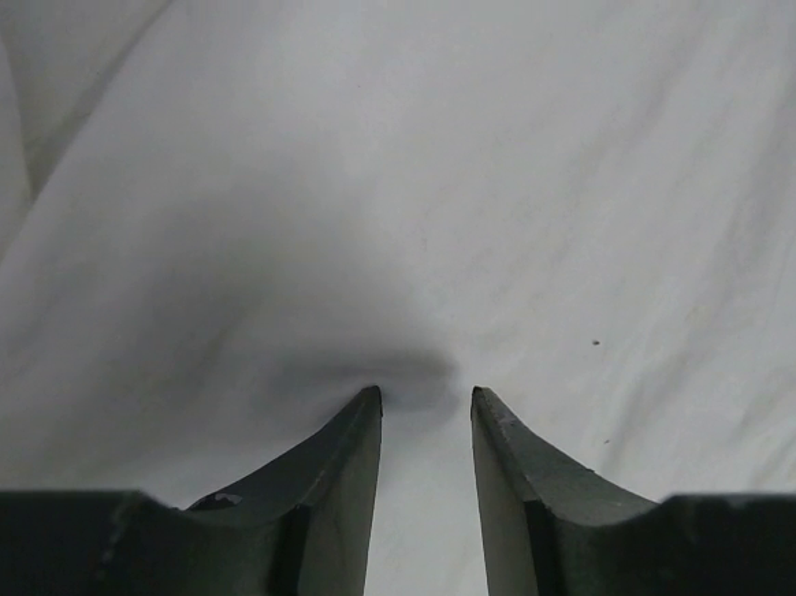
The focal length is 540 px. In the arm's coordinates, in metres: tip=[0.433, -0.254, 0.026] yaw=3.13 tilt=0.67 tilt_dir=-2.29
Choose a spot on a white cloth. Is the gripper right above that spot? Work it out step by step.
White cloth: pixel (309, 201)
Where the gripper would land: (413, 388)
Offset right in the image: about -0.026 m
Offset up in the image: about 0.055 m
Image right, in the arm's axes = (cos(yaw), sin(yaw)) = (cos(3.13), sin(3.13)) = (-1.000, 0.012)
Image up, in the arm's axes = (-sin(yaw), cos(yaw)) = (-0.012, -1.000)
Move = offset right * image right + offset up * image up = -0.026 * (-1.000, 0.012) + 0.055 * (-0.012, -1.000) = (0.025, -0.055) m
Goal = tip + move = (0.433, -0.254) + (0.025, -0.055) = (0.458, -0.309) m
Distance to move = sqrt(0.025^2 + (-0.055)^2) = 0.060 m
Lined up (within 0.02 m)? 0.060 >= 0.02, so no
